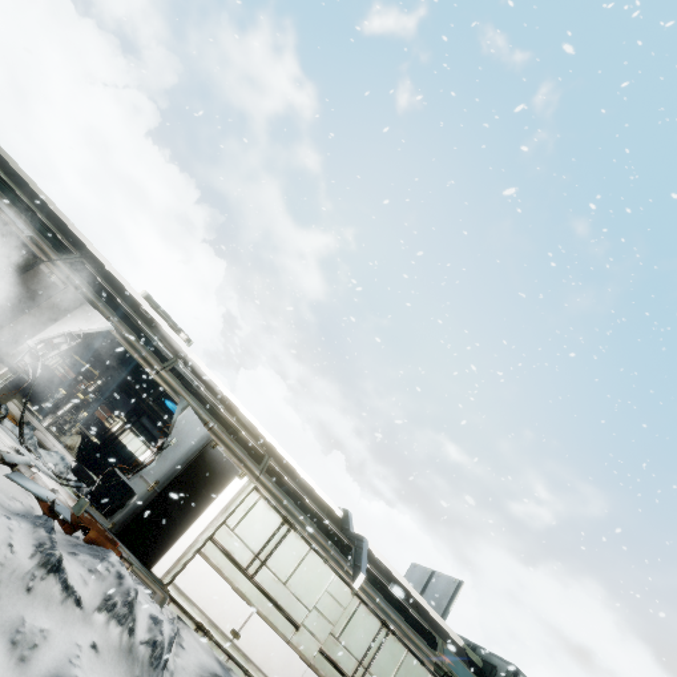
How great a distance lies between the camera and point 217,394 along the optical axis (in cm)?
1275

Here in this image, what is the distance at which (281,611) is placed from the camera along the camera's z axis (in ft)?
31.9

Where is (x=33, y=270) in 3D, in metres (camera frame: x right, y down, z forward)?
(-6.96, -1.54, 9.27)

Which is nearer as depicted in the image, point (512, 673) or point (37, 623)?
point (37, 623)

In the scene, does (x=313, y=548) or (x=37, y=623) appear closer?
(x=37, y=623)

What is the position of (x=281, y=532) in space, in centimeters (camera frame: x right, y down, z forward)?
(-140, 459, 1013)

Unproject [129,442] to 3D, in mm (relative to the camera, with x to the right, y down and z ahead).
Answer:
(-8307, 4098, 16473)

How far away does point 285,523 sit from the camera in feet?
33.6

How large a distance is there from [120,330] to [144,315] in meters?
2.42

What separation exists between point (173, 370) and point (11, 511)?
29.2 feet

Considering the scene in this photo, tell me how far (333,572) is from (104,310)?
8.43 meters

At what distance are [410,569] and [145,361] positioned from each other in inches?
691

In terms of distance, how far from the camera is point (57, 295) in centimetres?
900

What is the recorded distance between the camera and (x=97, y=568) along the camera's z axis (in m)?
5.82

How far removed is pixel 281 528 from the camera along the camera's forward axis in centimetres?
1015

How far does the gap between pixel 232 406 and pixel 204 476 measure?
3.40 m

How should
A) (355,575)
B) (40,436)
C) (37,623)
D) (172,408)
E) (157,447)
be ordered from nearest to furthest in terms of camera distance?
(37,623) → (157,447) → (355,575) → (40,436) → (172,408)

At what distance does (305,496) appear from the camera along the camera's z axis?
11.7m

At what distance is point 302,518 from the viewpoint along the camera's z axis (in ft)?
36.2

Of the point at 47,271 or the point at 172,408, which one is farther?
the point at 172,408

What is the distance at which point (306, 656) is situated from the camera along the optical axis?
9752 millimetres

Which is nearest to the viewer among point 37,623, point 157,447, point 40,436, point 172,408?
point 37,623

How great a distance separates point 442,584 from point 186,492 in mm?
14422
